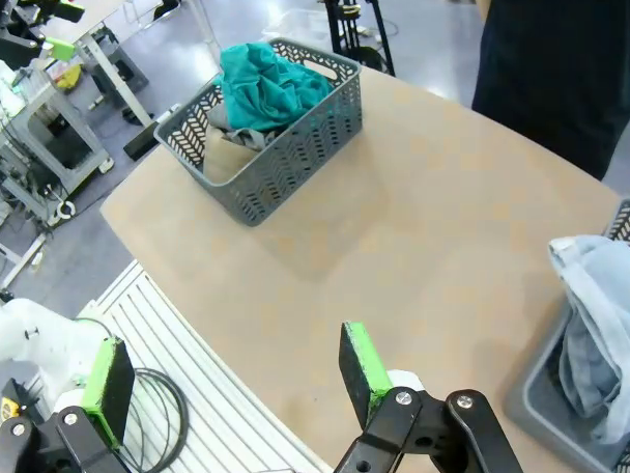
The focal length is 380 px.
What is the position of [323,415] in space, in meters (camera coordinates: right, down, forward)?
(0.012, 0.235, 0.458)

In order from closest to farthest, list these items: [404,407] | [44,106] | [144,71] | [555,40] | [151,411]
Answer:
[404,407] < [555,40] < [151,411] < [44,106] < [144,71]

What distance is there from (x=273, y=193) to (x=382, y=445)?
1.706 ft

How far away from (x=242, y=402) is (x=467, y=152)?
0.551 m

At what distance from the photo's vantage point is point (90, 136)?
6.155 ft

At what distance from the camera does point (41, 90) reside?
1444 millimetres

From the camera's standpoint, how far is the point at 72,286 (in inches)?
68.44

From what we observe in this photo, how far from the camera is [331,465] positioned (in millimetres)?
423

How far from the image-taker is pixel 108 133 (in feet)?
7.653

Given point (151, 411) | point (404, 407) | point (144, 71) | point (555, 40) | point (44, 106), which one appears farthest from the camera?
point (144, 71)

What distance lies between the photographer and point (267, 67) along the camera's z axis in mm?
493

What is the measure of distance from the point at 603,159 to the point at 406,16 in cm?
221.0

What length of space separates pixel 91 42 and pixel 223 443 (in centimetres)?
185.2

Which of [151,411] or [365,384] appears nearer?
[365,384]

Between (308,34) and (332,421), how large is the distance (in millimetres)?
2469

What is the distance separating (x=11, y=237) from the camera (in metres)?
2.073

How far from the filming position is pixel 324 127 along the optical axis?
22.04 inches

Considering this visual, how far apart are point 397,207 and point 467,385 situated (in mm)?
288

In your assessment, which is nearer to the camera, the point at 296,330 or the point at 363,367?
the point at 363,367

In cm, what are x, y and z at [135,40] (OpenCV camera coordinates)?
(-178.6, -196.2, 310.7)

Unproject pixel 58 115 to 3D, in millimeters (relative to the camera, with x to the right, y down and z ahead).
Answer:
(-1871, -894, 2201)

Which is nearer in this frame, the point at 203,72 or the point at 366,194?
the point at 366,194

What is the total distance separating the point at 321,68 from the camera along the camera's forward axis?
591mm
